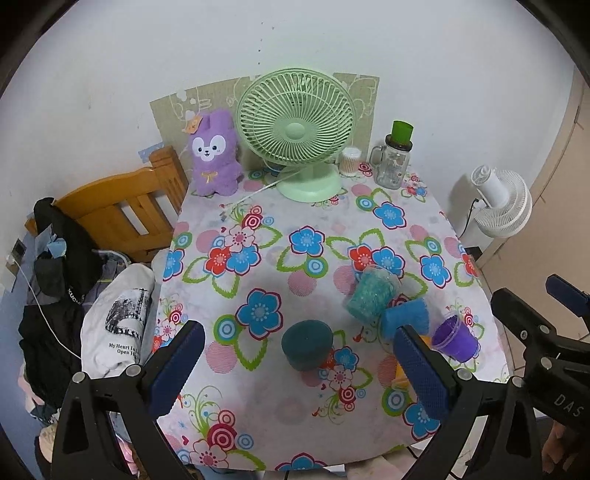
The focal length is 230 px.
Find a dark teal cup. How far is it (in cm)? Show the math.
Position in the image: (307, 344)
Edge pixels: (285, 357), (333, 333)
Size in pixels = √((333 − 285)² + (357 − 333)²) = 54 px
True size ≈ 6.5 cm
Distance from the camera = focal length × true size / size in pixels = 230 × 6.5 / 54 = 27.7 cm
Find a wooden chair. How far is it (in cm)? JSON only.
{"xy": [122, 211], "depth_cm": 64.8}
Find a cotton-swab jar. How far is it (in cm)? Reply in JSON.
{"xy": [349, 161], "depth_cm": 56.8}
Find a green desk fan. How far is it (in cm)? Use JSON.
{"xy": [297, 129], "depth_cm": 34.8}
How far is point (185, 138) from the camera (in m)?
0.51
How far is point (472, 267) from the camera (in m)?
0.43
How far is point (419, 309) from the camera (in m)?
0.32
